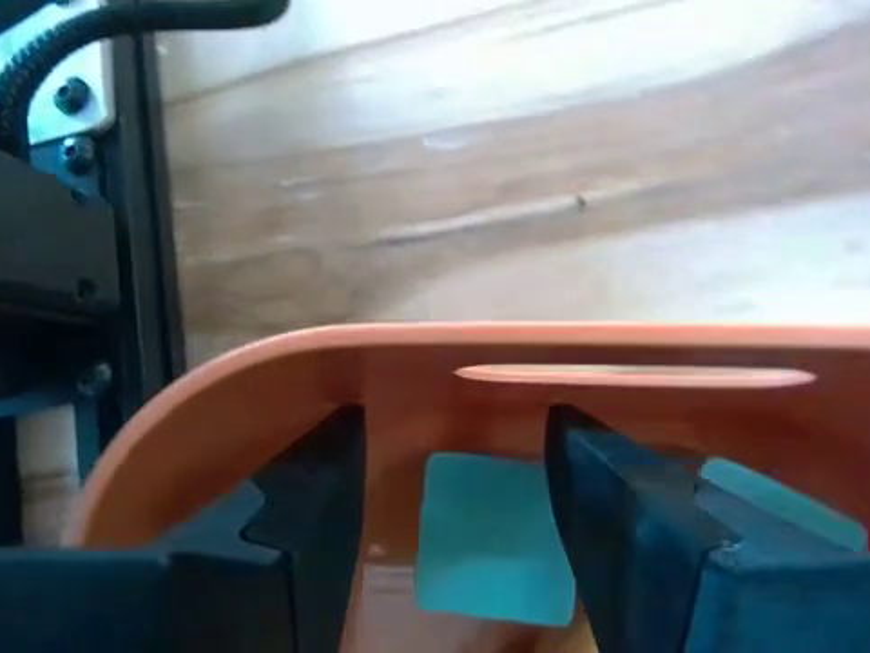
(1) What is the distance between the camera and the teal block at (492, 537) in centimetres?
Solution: 11.7 cm
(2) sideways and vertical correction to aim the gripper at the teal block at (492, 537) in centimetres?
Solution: Right: 0.7 cm and down: 2.3 cm
